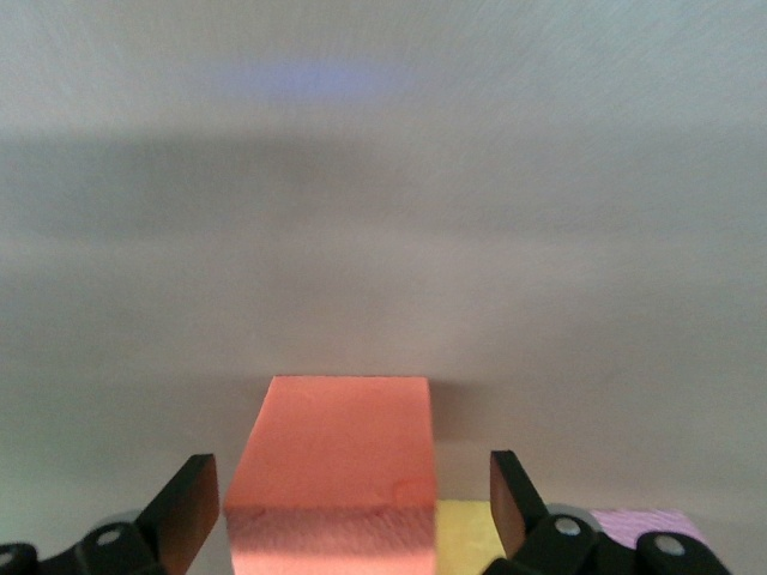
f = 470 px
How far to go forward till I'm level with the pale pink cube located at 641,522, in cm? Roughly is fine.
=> 3 cm
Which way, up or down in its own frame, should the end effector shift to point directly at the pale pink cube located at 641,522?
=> down
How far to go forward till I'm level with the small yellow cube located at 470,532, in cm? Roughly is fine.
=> 2 cm
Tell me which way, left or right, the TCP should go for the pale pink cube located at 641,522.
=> right
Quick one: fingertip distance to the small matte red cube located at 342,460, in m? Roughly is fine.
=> 0.03 m
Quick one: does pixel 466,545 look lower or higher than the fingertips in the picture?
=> lower
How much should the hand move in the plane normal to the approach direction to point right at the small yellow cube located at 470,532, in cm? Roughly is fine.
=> 5 cm to the right, 4 cm down
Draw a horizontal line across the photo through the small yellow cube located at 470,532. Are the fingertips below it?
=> no
